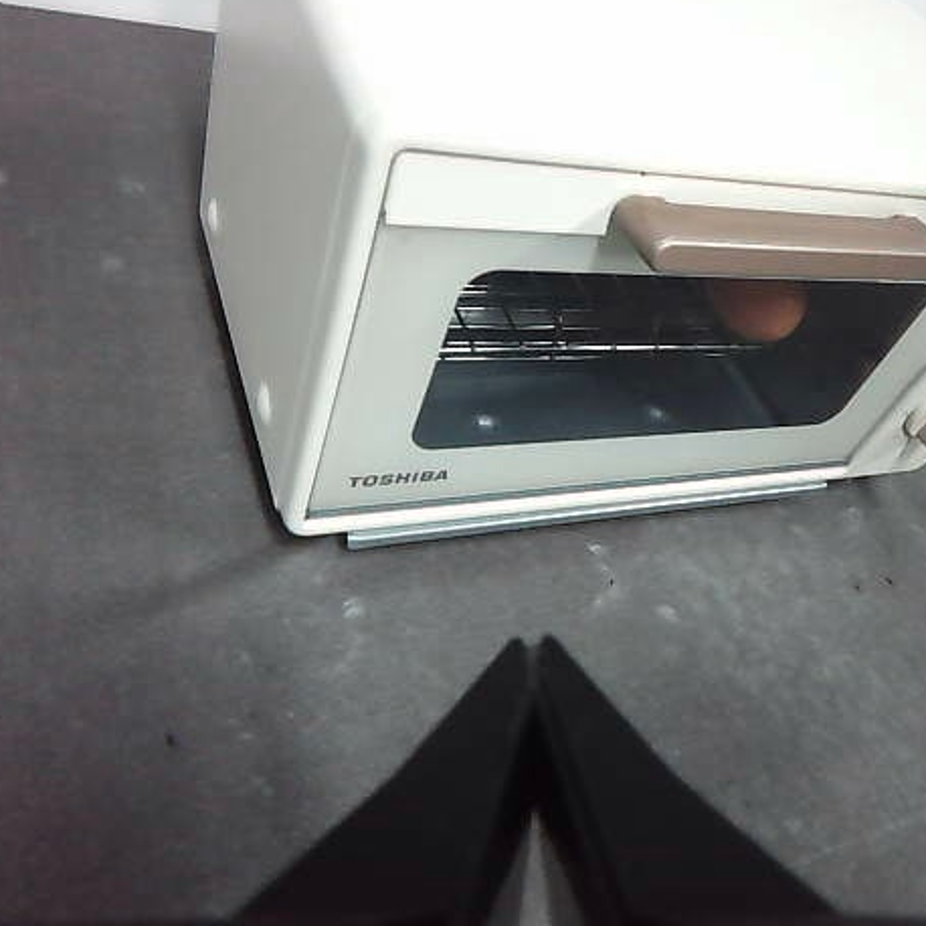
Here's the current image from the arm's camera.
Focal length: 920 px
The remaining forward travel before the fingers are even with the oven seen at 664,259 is 17.2 centimeters.
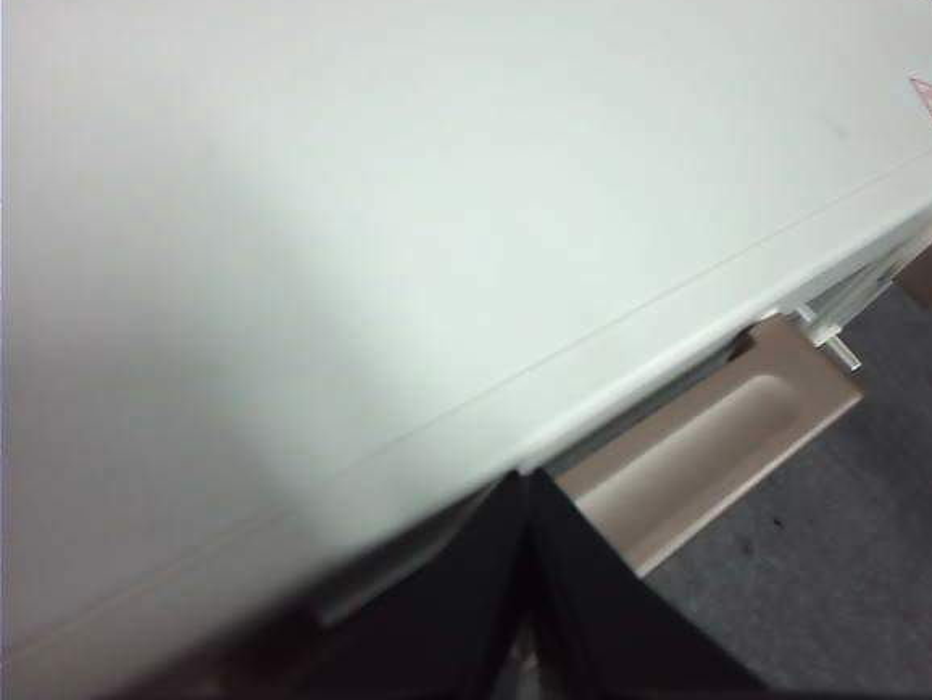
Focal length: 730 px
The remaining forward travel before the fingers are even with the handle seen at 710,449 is 2.5 centimeters.
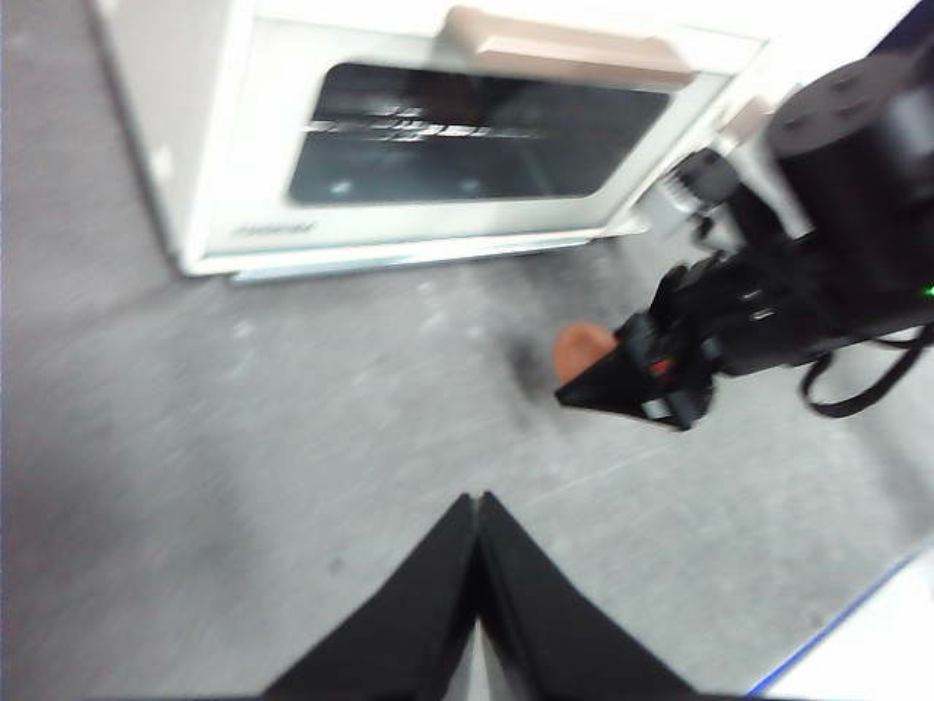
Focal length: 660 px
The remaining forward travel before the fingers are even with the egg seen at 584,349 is 27.8 centimeters.
